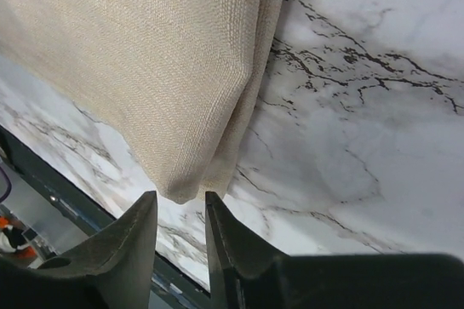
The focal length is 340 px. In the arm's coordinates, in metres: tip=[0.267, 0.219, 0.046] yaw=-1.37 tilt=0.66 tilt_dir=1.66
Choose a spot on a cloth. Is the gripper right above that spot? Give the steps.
Cloth: at (154, 37)
Spot straight below the gripper: (188, 190)
Gap right in the image ≈ -0.028 m
Gap up in the image ≈ 0.058 m
Image right, in the arm's axes = (cos(yaw), sin(yaw)) = (cos(-1.37), sin(-1.37)) = (0.199, -0.980)
Image up, in the arm's axes = (-sin(yaw), cos(yaw)) = (0.980, 0.199)
Move = gap right × image right + gap up × image up = -0.028 × (0.199, -0.980) + 0.058 × (0.980, 0.199) = (0.051, 0.039) m
Target = tip + move = (0.267, 0.219) + (0.051, 0.039) = (0.318, 0.258) m
Distance to move = √(0.051² + 0.039²) = 0.064 m
Lined up (within 0.02 m)? 0.064 ≥ 0.02, so no
